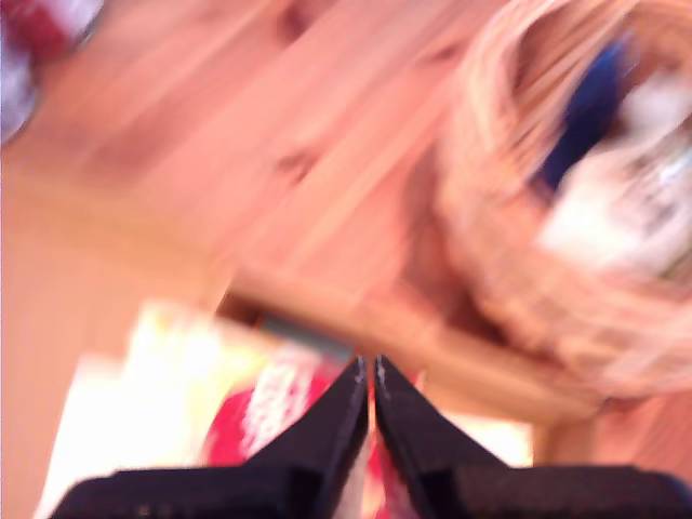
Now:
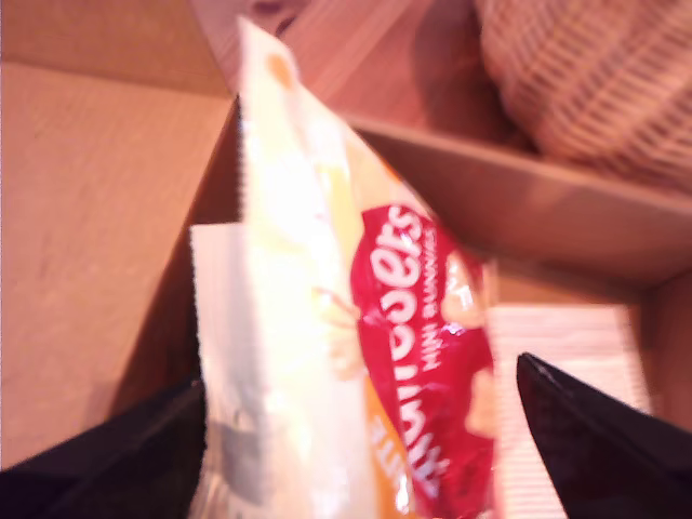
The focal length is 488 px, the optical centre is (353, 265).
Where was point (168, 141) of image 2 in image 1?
[198, 298]
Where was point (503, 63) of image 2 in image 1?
[455, 235]
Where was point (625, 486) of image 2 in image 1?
on the gripper
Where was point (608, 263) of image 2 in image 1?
[526, 400]
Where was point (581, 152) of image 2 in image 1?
[504, 315]
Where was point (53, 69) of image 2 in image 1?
[136, 239]
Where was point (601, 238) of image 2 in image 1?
[513, 385]
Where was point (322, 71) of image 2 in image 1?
[336, 208]
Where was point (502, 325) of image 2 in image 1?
hidden
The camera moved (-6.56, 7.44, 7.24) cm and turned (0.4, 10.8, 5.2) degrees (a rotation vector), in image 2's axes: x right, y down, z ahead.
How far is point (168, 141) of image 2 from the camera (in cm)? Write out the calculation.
Same point in image 1: (198, 298)
Lens distortion: small
Corrected for the turn = (198, 298) rotated by (-0.4, -10.8, -5.2) degrees = (93, 324)
Parallax in y = 324 - 141 = 183 px
Pixels from centre = 324 - 265 = 59 px
Depth = (focal length * move down - pixels from centre * move ahead) / parallax = (488 * 7.44 - 59 * 7.24) / 183 = (3630.72 - 427.16) / 183 = 3203.56 / 183 = 17.5 cm
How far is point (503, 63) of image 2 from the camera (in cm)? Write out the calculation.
Same point in image 1: (455, 235)
Lens distortion: small
Corrected for the turn = (455, 235) rotated by (-0.4, -10.8, -5.2) degrees = (359, 234)
Parallax in y = 234 - 63 = 171 px
Pixels from centre = 234 - 265 = -31 px
Depth = (focal length * move down - pixels from centre * move ahead) / parallax = (488 * 7.44 - (-31) * 7.24) / 171 = (3630.72 - (-224.44)) / 171 = 3855.16 / 171 = 22.5 cm
